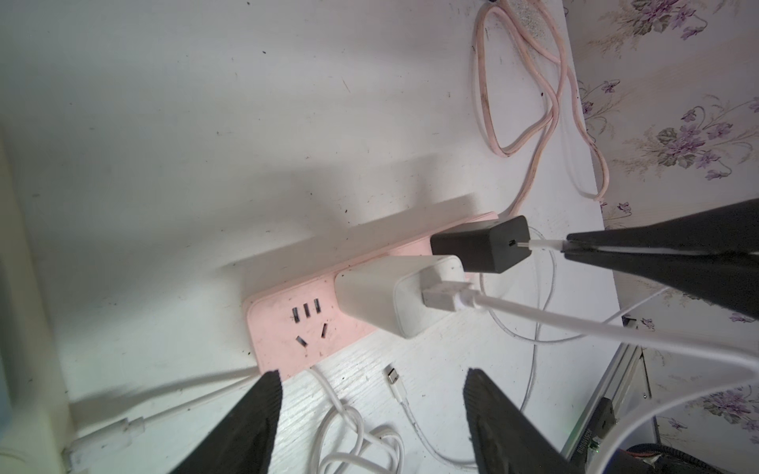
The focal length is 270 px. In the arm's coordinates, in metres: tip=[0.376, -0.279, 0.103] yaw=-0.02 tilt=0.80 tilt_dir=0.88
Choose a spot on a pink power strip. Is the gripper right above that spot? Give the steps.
Pink power strip: at (299, 326)
Going straight down, the gripper lands at: (313, 342)
Gap right in the picture ≈ -0.008 m
Gap up in the picture ≈ 0.010 m
Picture right, in the arm's axes = (cos(yaw), sin(yaw)) = (cos(-0.02), sin(-0.02)) = (1.000, -0.020)
Picture up, in the arm's axes = (-sin(yaw), cos(yaw)) = (0.020, 1.000)
Move = gap right × picture right + gap up × picture up = -0.008 × (1.000, -0.020) + 0.010 × (0.020, 1.000) = (-0.008, 0.010) m
Goal = tip + move = (0.376, -0.279) + (-0.008, 0.010) = (0.368, -0.269) m
Distance to move = √((-0.008)² + 0.010²) = 0.013 m
Lined up (within 0.02 m)? 0.013 < 0.02, so yes
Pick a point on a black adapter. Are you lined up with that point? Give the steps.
Black adapter: at (483, 242)
Going straight down, the gripper lands at: (313, 342)
Gap right in the picture ≈ 0.092 m
Gap up in the picture ≈ 0.054 m
Picture right, in the arm's axes = (cos(yaw), sin(yaw)) = (cos(-0.02), sin(-0.02)) = (1.000, -0.020)
Picture up, in the arm's axes = (-sin(yaw), cos(yaw)) = (0.020, 1.000)
Move = gap right × picture right + gap up × picture up = 0.092 × (1.000, -0.020) + 0.054 × (0.020, 1.000) = (0.093, 0.052) m
Goal = tip + move = (0.376, -0.279) + (0.093, 0.052) = (0.469, -0.227) m
Distance to move = √(0.093² + 0.052²) = 0.107 m
Lined up (within 0.02 m)? 0.107 ≥ 0.02, so no
